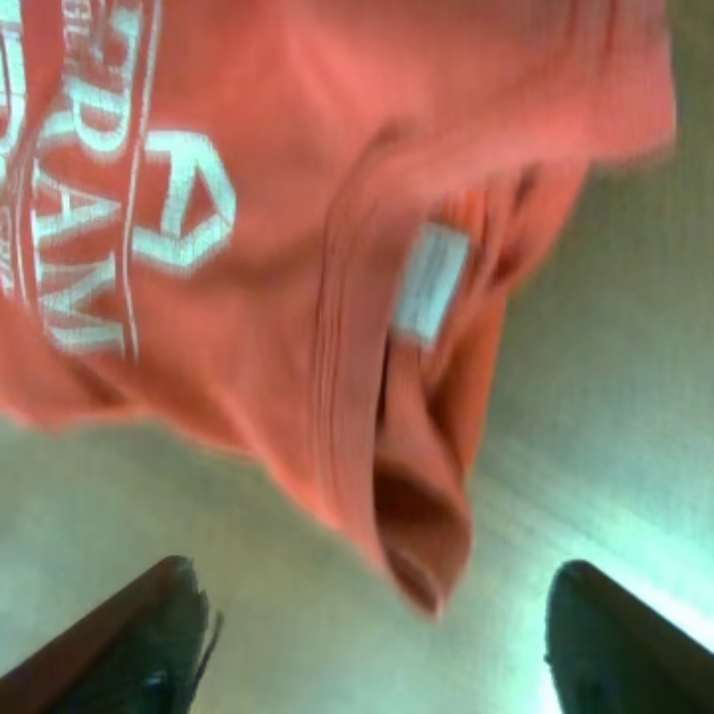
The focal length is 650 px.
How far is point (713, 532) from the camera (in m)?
0.217
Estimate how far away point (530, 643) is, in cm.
24.8
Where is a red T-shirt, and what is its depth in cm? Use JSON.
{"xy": [227, 197], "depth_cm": 18.6}
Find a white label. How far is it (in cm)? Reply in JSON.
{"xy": [439, 256], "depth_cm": 18.2}
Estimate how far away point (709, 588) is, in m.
0.223
